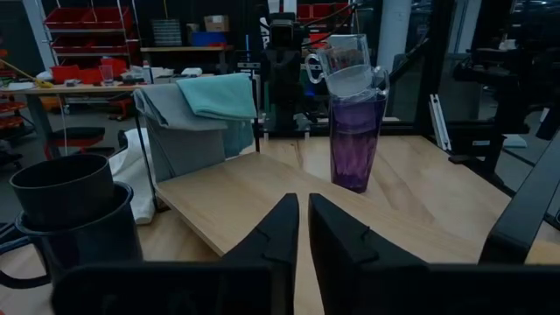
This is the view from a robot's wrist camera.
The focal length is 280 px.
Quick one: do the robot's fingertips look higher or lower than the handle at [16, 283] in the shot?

higher

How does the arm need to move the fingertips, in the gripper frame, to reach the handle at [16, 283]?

left by 11.7 inches; down by 6.9 inches; forward by 5.6 inches

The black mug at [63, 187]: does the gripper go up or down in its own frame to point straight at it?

down

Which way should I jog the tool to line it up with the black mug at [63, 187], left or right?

left

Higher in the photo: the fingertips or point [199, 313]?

the fingertips

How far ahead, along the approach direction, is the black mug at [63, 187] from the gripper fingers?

about 5.0 inches

